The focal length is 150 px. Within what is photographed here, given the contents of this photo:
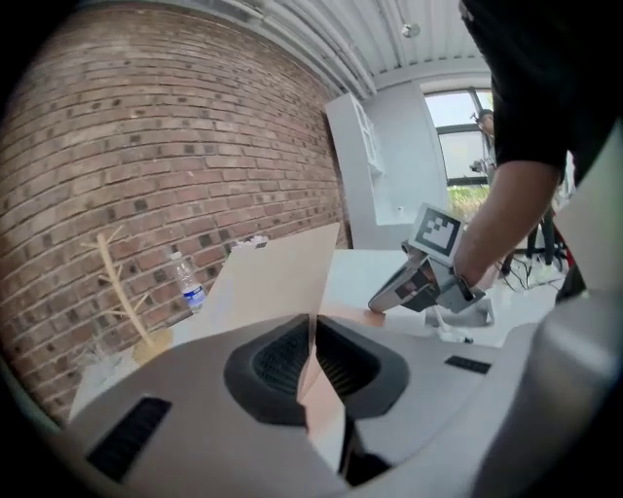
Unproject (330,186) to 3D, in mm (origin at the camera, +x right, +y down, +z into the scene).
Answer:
(164, -494, 1181)

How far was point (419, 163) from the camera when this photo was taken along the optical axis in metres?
1.64

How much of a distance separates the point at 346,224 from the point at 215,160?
3.876ft

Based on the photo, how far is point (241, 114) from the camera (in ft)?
1.78

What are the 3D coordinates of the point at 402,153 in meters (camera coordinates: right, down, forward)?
(1.305, -1.310, 1.698)

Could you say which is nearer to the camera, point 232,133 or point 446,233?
point 446,233

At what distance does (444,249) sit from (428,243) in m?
0.02

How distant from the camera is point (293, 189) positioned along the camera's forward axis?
83.8 cm

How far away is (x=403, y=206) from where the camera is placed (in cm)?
192.1

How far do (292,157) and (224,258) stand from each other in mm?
706

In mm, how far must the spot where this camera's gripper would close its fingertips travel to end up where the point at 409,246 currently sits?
191

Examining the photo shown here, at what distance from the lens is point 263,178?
671mm

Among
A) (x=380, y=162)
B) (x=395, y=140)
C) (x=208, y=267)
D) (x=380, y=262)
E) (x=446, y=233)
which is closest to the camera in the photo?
(x=446, y=233)

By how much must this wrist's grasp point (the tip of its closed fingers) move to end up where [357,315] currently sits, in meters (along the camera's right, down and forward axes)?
(0.073, 0.070, 0.125)

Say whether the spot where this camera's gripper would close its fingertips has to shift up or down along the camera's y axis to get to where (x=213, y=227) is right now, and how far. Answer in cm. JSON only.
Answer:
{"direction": "up", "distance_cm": 12.1}

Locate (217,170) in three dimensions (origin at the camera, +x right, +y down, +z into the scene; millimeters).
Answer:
(-373, -297, 495)

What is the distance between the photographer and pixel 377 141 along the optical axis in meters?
1.52

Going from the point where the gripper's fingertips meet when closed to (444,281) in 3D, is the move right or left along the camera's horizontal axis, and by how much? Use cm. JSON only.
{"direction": "right", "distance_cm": 16.3}

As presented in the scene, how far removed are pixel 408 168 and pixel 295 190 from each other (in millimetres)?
1875

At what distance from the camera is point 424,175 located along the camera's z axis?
164.6 cm

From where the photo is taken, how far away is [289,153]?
810 millimetres

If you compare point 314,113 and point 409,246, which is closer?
point 409,246

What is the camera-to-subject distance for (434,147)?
144.8 cm

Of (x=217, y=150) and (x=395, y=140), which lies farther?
(x=395, y=140)

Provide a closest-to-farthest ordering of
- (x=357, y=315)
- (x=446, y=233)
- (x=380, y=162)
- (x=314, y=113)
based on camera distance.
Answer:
1. (x=446, y=233)
2. (x=357, y=315)
3. (x=314, y=113)
4. (x=380, y=162)

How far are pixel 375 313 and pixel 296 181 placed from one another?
834 millimetres

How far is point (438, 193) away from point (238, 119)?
2.39 meters
